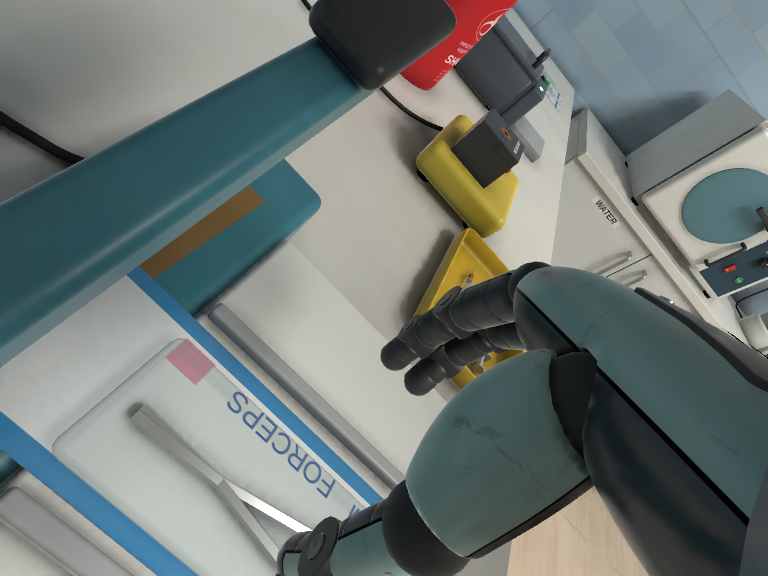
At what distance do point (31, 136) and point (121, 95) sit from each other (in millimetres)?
79

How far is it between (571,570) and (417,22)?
2.107 metres

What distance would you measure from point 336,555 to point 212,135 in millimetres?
114

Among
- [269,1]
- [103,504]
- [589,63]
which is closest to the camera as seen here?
[103,504]

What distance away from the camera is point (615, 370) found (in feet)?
0.221

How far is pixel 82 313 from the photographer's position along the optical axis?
17.5 centimetres

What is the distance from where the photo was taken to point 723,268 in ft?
4.697

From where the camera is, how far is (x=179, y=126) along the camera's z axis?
128 mm

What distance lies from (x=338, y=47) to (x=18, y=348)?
0.133m

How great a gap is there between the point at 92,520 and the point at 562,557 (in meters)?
2.037

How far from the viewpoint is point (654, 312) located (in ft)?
0.249

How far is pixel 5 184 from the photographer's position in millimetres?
234

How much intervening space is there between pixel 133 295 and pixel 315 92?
4.47 inches

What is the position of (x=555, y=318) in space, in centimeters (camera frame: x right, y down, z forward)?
(3.3, 0.6, 8.8)

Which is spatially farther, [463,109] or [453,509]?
[463,109]

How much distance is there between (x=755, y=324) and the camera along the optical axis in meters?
1.661

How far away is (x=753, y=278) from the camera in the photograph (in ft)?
4.666

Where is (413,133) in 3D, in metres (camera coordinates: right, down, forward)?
(0.039, -0.202, 0.594)

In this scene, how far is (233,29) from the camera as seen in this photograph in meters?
0.434

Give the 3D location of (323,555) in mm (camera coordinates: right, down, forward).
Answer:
(-13, 58, 99)

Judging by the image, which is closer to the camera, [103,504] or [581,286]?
[581,286]

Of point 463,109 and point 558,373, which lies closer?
point 558,373

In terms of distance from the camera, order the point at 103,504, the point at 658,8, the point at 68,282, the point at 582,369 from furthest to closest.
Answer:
1. the point at 658,8
2. the point at 103,504
3. the point at 68,282
4. the point at 582,369
